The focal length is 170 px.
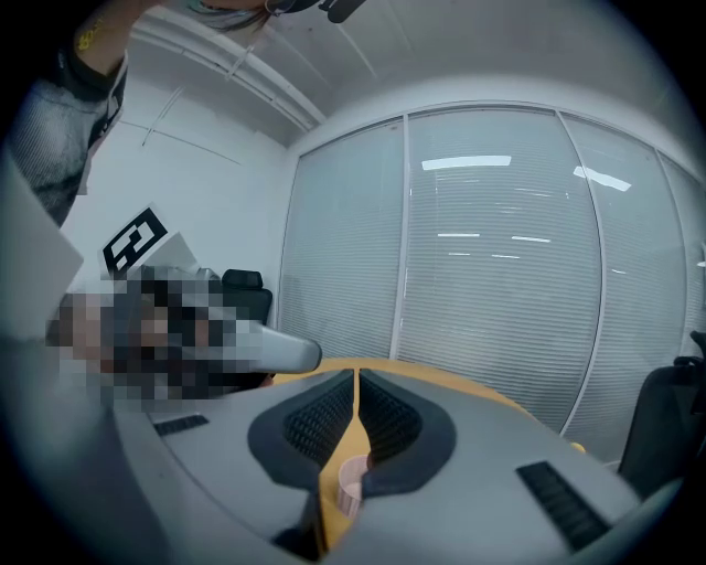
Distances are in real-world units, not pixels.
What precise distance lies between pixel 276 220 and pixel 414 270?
1361 mm

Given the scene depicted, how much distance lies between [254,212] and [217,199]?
1.144ft

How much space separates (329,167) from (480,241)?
48.25 inches

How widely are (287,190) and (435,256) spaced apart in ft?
4.772

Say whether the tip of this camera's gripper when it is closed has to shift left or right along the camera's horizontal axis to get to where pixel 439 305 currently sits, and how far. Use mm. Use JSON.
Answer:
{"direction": "right", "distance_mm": 434}

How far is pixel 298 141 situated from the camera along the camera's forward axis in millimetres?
1408

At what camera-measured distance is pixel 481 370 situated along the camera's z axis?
658 millimetres

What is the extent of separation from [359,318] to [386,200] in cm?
74.7

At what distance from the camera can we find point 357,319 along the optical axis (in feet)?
3.348

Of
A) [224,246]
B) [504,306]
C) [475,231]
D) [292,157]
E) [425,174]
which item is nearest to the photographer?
[504,306]

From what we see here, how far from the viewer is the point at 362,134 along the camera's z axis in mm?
1039

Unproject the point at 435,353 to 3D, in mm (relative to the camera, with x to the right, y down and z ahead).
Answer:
(416, 351, 786)

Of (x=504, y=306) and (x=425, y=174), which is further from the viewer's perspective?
(x=425, y=174)

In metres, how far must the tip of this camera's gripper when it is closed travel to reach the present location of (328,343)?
1.103

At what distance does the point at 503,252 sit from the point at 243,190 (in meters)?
1.949

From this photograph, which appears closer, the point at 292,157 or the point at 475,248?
the point at 475,248

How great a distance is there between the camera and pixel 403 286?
873 millimetres

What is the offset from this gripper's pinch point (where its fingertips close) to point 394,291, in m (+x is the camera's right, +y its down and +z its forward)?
(0.224, -0.022, 0.800)

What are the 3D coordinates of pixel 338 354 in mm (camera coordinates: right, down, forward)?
(-117, 468, 1089)

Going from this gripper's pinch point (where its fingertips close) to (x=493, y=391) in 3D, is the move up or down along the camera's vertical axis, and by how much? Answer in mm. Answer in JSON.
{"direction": "down", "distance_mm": 383}

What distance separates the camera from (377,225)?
967 millimetres

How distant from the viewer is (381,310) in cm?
94.3

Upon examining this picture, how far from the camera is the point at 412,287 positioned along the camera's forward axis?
0.865 m

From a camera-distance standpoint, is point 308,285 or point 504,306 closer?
point 504,306

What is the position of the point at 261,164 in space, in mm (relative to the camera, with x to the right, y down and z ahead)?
(-921, -1201, 1305)

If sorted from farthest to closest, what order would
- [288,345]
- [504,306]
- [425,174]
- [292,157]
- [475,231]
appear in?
[292,157], [425,174], [475,231], [504,306], [288,345]

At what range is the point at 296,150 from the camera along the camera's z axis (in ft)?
4.632
